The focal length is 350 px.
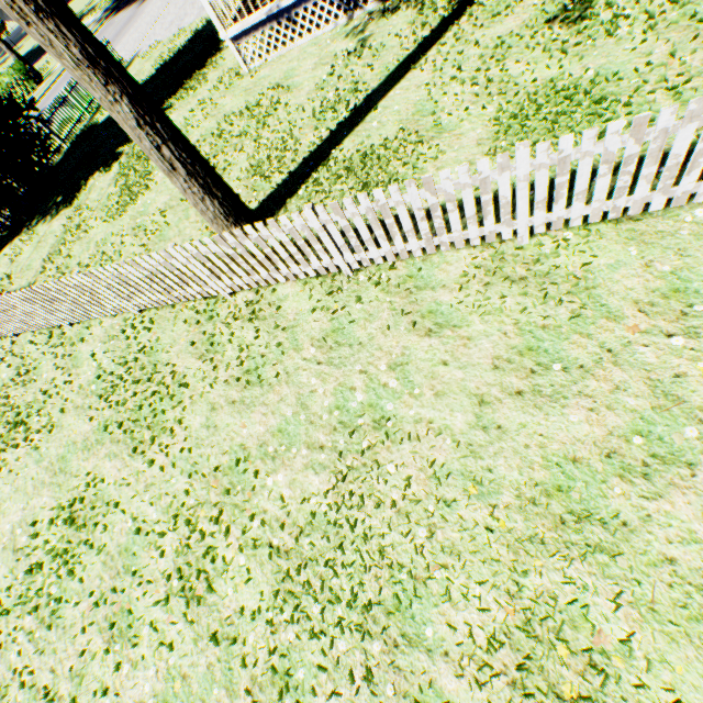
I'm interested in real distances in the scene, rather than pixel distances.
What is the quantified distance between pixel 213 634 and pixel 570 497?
4093 millimetres

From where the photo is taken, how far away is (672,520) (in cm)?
293

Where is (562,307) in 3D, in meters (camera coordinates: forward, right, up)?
(4.07, 2.45, 0.52)

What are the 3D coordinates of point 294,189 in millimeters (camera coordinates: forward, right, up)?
(7398, -1191, 3410)

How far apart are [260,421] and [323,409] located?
101 cm

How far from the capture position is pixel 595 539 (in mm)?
3064

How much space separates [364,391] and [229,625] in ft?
9.94

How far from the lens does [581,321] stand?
3.92 meters

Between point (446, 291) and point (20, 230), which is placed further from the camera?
point (20, 230)

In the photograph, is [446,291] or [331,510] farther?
[446,291]

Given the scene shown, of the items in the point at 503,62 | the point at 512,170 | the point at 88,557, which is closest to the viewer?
the point at 512,170

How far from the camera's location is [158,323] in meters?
7.21

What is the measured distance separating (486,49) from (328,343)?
6.71 m

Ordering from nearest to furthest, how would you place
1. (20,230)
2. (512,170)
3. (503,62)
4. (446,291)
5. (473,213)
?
1. (512,170)
2. (473,213)
3. (446,291)
4. (503,62)
5. (20,230)

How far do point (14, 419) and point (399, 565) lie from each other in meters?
8.92

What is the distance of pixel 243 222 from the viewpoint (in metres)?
6.85

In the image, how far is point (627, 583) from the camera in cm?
287

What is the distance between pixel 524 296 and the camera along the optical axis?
4.32m

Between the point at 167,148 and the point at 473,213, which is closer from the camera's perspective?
the point at 473,213

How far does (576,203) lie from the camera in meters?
4.00

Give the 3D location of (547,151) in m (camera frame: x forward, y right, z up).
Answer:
(3.50, 1.95, 2.00)

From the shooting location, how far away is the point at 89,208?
1188cm

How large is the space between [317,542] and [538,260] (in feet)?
14.2
